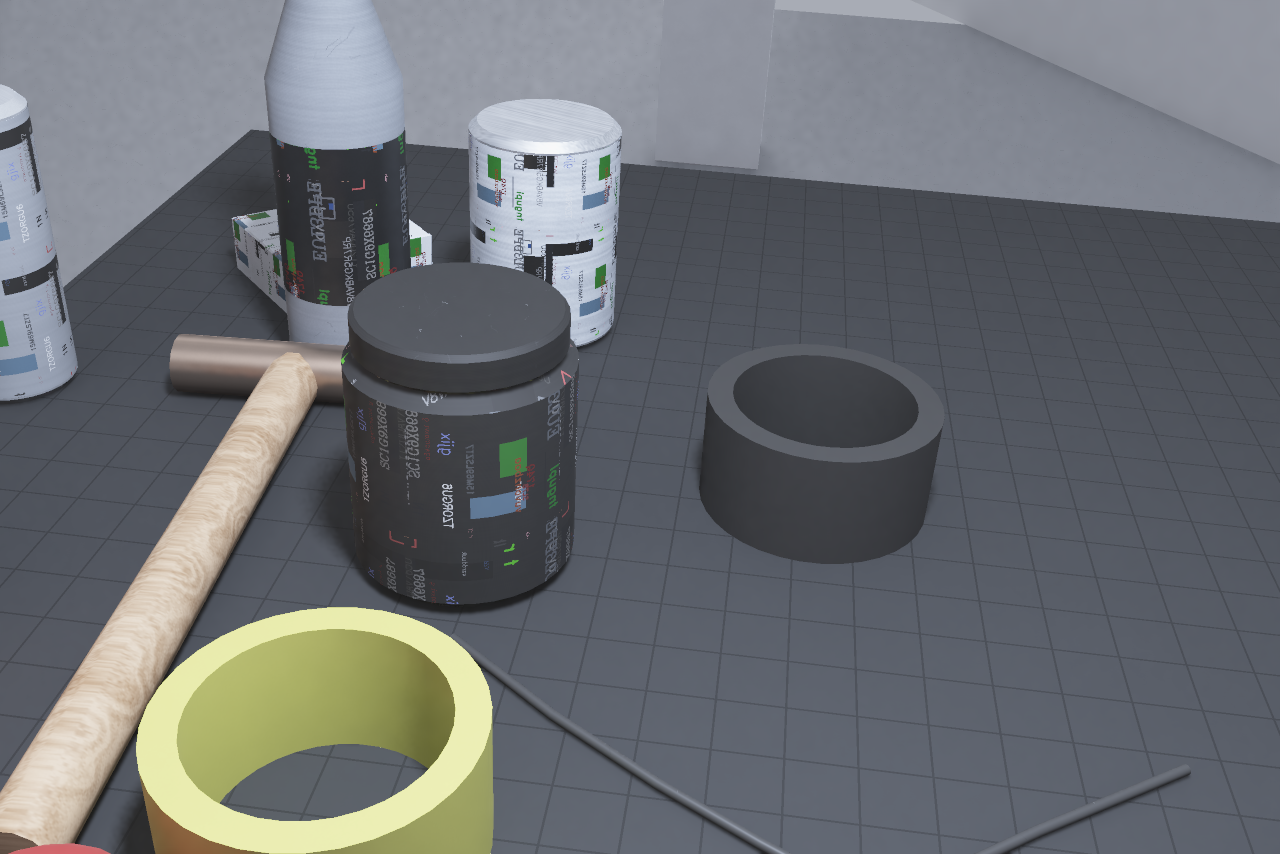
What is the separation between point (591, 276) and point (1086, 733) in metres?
0.320

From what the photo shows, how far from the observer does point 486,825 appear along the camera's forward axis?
379 millimetres

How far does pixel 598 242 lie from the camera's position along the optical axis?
25.21 inches

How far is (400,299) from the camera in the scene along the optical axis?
466mm

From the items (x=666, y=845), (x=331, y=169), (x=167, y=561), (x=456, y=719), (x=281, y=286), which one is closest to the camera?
(x=456, y=719)

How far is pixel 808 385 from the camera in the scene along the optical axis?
579 millimetres

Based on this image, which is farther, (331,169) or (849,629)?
(331,169)

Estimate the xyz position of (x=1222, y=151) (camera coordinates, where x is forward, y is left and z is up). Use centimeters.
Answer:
(364.1, -161.4, 76.3)

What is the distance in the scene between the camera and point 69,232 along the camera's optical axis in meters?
2.783

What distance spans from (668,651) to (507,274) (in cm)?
15.1

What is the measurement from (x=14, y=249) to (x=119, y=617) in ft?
0.686

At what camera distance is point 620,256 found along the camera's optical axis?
2.527 feet

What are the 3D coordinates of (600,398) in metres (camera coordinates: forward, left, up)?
(0.626, 0.019, 0.014)

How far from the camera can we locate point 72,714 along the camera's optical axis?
15.59 inches

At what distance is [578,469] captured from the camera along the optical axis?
0.572 m

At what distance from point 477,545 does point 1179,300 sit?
1.583ft

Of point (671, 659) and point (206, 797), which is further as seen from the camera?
point (671, 659)
